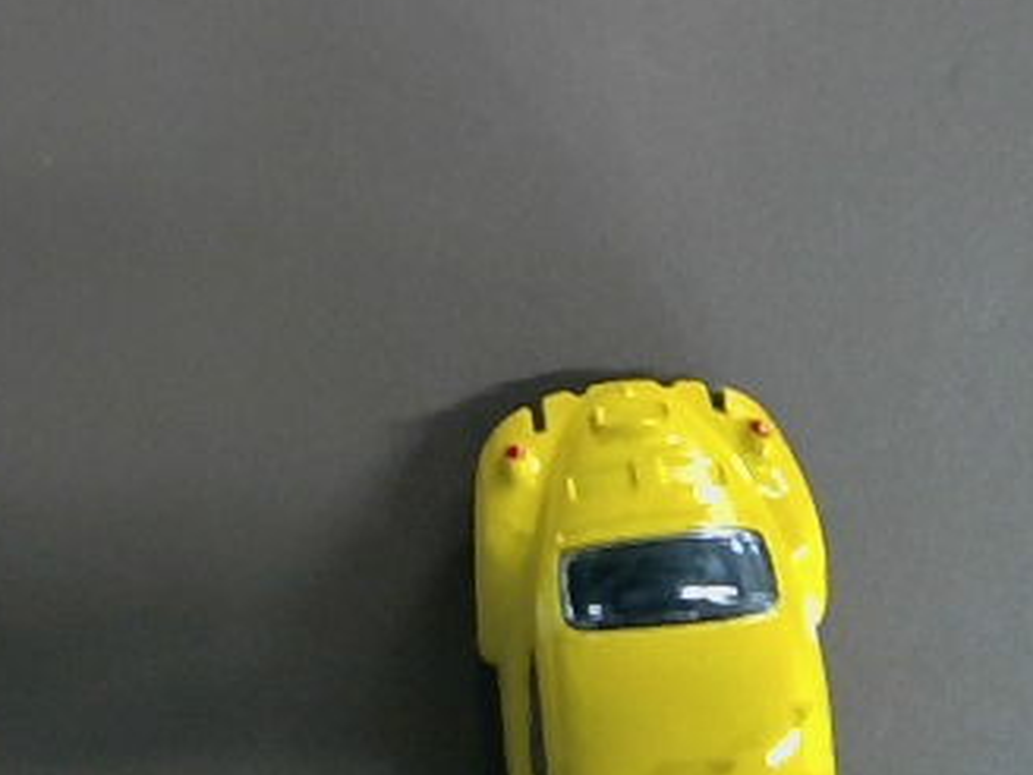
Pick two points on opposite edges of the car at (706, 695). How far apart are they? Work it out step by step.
Actual span ≈ 4.1 cm
Endpoints: (502, 712), (822, 686)
Span in pixels = √((822 - 502)² + (712 - 686)²) = 321 px
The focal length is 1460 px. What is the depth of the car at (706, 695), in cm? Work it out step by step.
Depth = focal length · actual span / span in pixels = 1460 · 4.1 / 321 = 18.6 cm
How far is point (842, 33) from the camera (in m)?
0.209
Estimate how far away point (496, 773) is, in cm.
21.2
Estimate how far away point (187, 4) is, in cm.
20.6
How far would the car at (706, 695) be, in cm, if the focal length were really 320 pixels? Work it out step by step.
Depth = focal length · actual span / span in pixels = 320 · 4.1 / 321 = 4.1 cm
